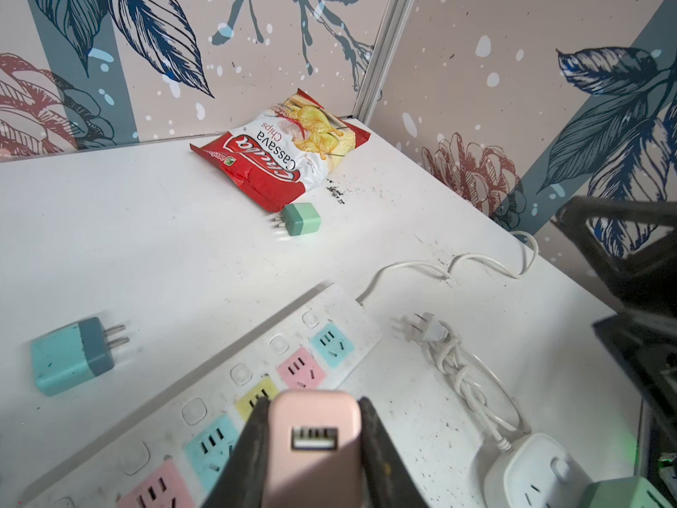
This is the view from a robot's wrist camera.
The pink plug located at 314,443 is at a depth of 8 centimeters.
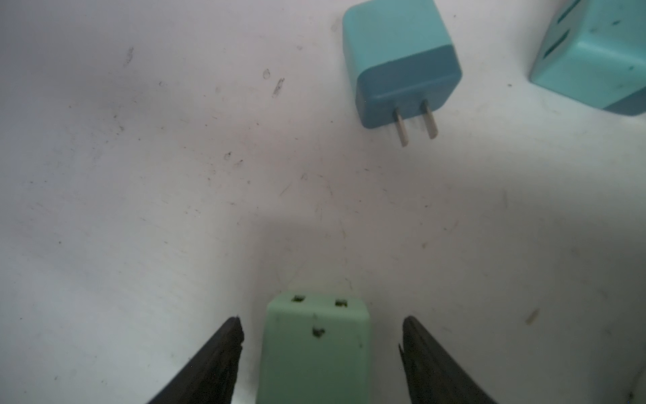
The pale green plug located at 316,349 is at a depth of 9 centimeters.
